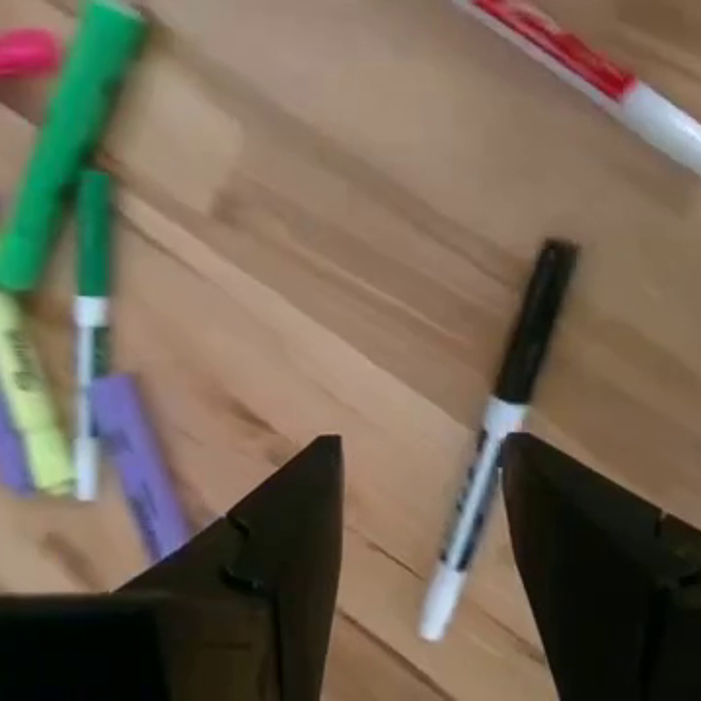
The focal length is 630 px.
Q: Which way to the black-capped white marker at x=499, y=417 from the tool tip, left or right?
A: right
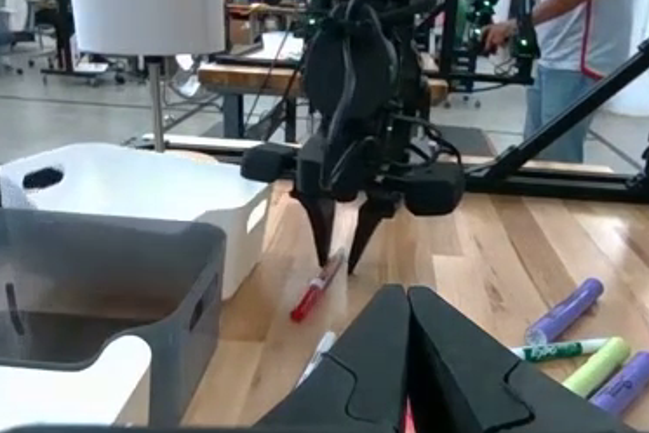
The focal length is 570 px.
Q: Which way to the bins at x=28, y=277 from the tool tip, left or right?
A: left
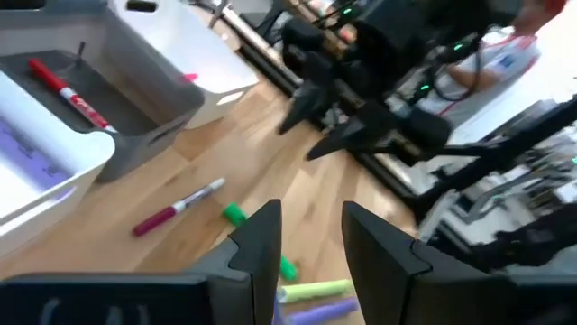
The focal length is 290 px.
Q: Which way to the slim magenta pen at x=176, y=209 from the tool tip, left or right?
A: left
